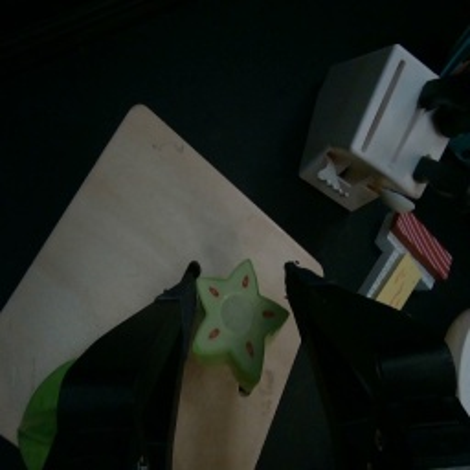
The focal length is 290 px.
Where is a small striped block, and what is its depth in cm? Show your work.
Location: (415, 237)
Endpoints: (412, 254), (432, 236)
Size in the image = sqrt((432 - 412)^2 + (254 - 236)^2) = 27 px
True size ≈ 2.9 cm
Distance = focal length * true size / size in the image = 290 * 2.9 / 27 = 31.1 cm
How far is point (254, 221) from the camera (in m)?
0.188
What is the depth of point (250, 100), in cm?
29.6
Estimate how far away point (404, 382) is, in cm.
7.2
